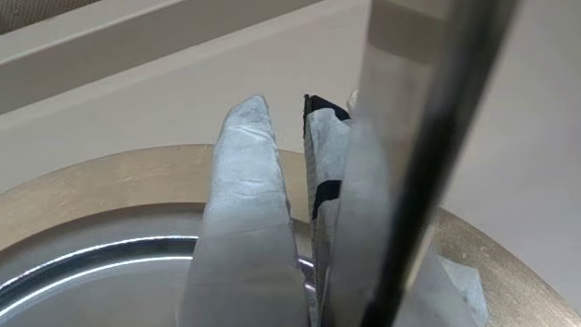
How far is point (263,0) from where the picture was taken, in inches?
The camera is 9.8 in from point (263,0).
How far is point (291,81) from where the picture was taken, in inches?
The camera is 9.6 in from point (291,81).
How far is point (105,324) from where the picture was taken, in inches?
The camera is 7.7 in from point (105,324).
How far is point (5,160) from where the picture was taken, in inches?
The camera is 9.0 in from point (5,160).
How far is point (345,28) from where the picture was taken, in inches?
The camera is 10.1 in from point (345,28).
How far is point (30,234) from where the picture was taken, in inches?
The camera is 8.2 in from point (30,234).
